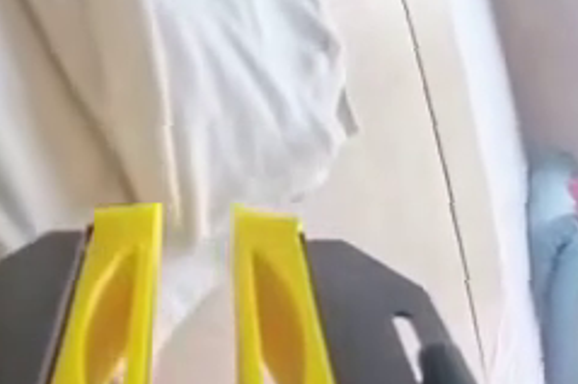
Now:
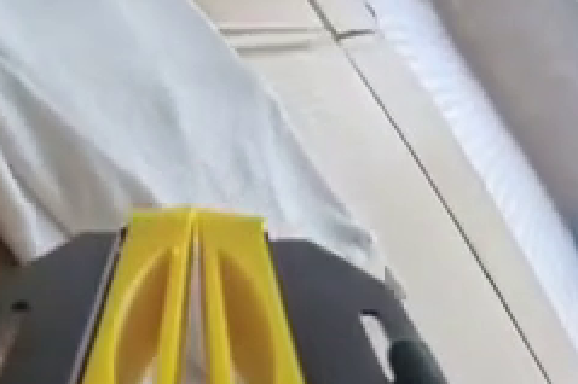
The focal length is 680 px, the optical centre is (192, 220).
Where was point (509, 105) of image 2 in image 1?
[507, 19]
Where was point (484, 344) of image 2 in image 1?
[420, 225]
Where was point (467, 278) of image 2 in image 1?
[422, 153]
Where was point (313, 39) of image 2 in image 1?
out of view
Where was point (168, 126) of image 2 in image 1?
out of view
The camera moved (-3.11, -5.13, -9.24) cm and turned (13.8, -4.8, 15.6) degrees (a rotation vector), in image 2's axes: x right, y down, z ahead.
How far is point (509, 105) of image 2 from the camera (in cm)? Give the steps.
Same point in image 1: (507, 19)
Lens distortion: too large to triangulate
Depth ≈ 251.0 cm
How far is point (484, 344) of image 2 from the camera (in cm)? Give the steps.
Same point in image 1: (420, 225)
Lens distortion: too large to triangulate
Depth ≈ 78.6 cm
